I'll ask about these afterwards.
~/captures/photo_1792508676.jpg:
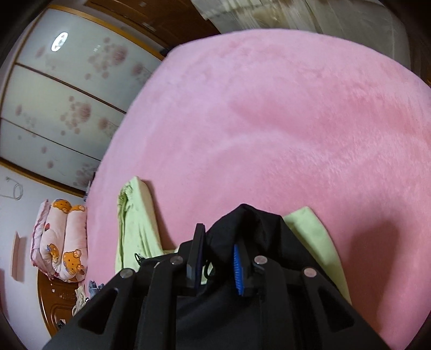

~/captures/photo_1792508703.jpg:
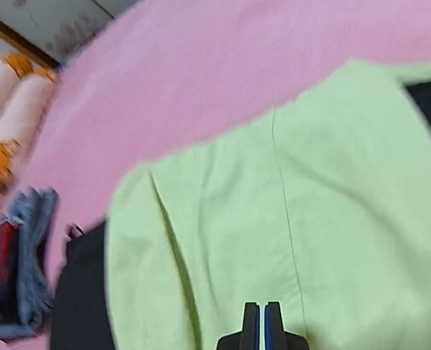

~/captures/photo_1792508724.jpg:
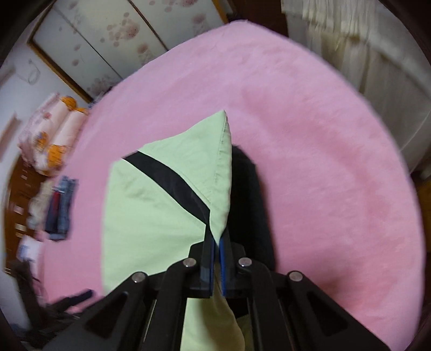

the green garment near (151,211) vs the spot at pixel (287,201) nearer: the spot at pixel (287,201)
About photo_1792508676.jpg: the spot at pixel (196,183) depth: 23.0 centimetres
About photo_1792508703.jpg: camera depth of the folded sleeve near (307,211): 16.1 centimetres
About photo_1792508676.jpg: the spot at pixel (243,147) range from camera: 19.1 centimetres
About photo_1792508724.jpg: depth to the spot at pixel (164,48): 133.0 centimetres
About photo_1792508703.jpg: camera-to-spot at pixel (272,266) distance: 15.8 centimetres
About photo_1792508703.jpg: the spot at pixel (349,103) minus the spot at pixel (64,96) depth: -81.0 centimetres
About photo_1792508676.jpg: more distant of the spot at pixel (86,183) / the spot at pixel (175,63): the spot at pixel (86,183)
